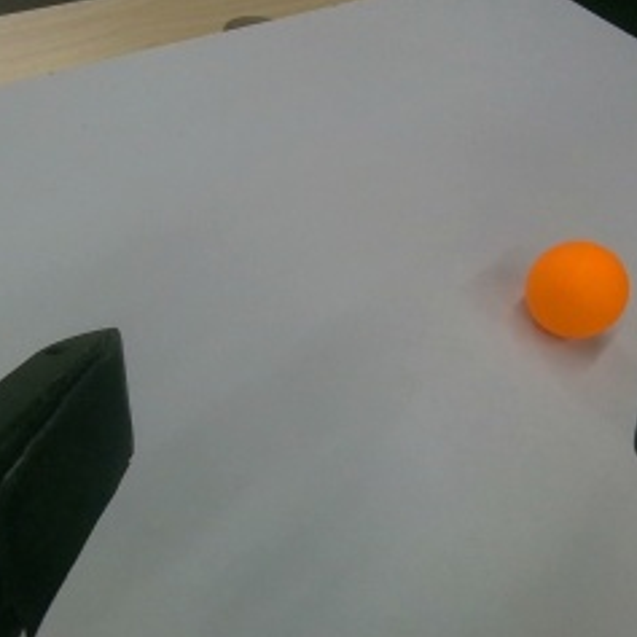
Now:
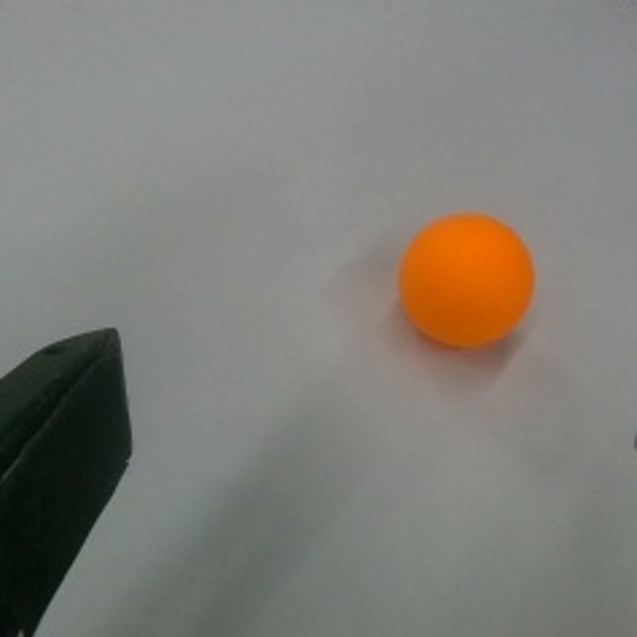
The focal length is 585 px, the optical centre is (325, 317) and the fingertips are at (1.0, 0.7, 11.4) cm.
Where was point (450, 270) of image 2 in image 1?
[570, 279]
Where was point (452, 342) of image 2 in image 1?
[563, 334]
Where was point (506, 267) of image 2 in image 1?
[609, 281]
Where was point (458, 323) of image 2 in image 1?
[572, 318]
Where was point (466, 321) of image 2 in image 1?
[579, 316]
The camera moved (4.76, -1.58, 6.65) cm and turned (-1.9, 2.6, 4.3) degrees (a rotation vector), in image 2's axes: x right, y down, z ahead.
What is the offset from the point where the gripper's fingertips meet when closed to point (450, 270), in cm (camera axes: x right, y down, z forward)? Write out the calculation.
Match in image 1: (570, 279)
Lens distortion: small
Without the rotation = (570, 279) rotated by (1.9, -2.6, -4.3) degrees = (536, 243)
Parallax in x = 536 - 450 = 86 px
Pixels from centre = 536 - 325 = 211 px
Depth = (focal length * move right - pixels from centre * move ahead) / parallax = (585 * 4.76 - 211 * 6.65) / 86 = (2784.6 - 1403.15) / 86 = 1381.45 / 86 = 16.1 cm
Right of the camera = (x - centre x) * depth / focal length = (450 - 325) * 16.1 / 585 = 3.4 cm
Down from the camera = (y - centre y) * depth / focal length = (270 - 317) * 16.1 / 585 = -1.3 cm
Offset = (right, down, depth) - fingertips = (3.4, -1.3, 16.1) - (1.0, 0.7, 11.4) = (2.4, -2.0, 4.7) cm
Between the fingers? no
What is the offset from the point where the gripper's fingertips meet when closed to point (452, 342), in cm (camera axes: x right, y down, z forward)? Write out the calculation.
Match in image 1: (563, 334)
Lens distortion: small
Without the rotation = (563, 334) rotated by (1.9, -2.6, -4.3) degrees = (533, 298)
Parallax in x = 533 - 452 = 81 px
Pixels from centre = 533 - 325 = 208 px
Depth = (focal length * move right - pixels from centre * move ahead) / parallax = (585 * 4.76 - 208 * 6.65) / 81 = (2784.6 - 1383.2) / 81 = 1401.4 / 81 = 17.3 cm
Right of the camera = (x - centre x) * depth / focal length = (452 - 325) * 17.3 / 585 = 3.8 cm
Down from the camera = (y - centre y) * depth / focal length = (342 - 317) * 17.3 / 585 = 0.7 cm
Offset = (right, down, depth) - fingertips = (3.8, 0.7, 17.3) - (1.0, 0.7, 11.4) = (2.8, 0.0, 5.9) cm
Between the fingers? no
